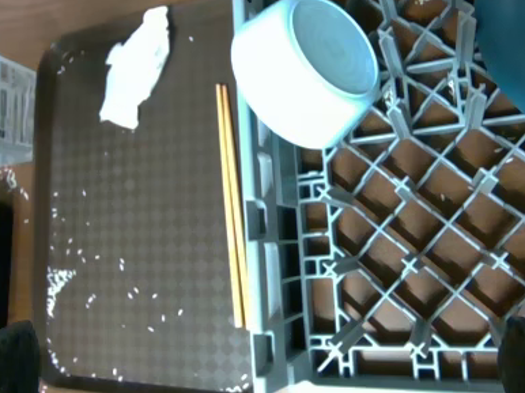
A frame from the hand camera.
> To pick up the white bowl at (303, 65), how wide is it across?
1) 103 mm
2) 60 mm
1
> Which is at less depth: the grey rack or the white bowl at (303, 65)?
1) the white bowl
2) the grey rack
1
